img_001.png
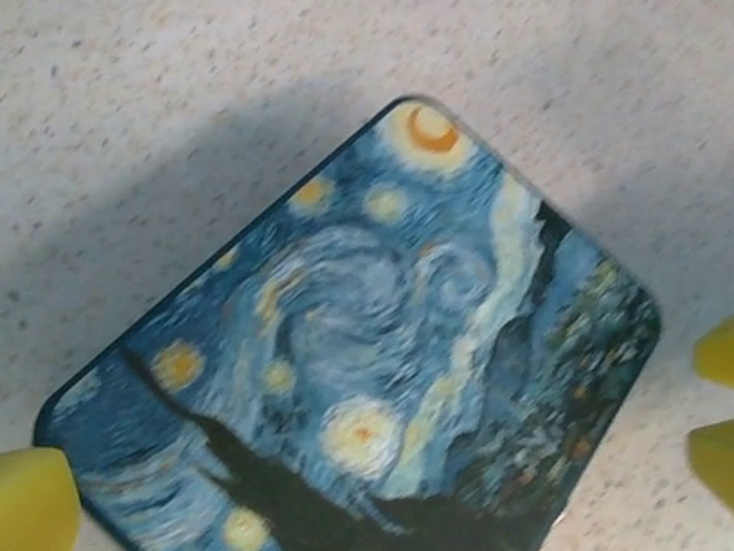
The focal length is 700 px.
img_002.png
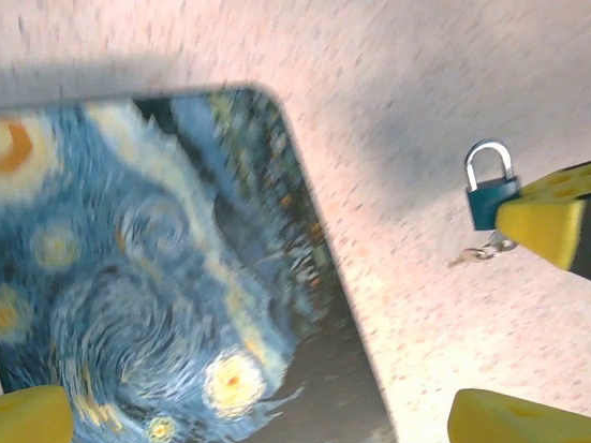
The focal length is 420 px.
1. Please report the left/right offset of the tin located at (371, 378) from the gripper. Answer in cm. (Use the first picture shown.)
left by 1.3
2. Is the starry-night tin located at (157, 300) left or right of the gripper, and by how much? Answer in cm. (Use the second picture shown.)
left by 3.6
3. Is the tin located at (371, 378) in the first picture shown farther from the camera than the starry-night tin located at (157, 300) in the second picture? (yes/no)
Yes
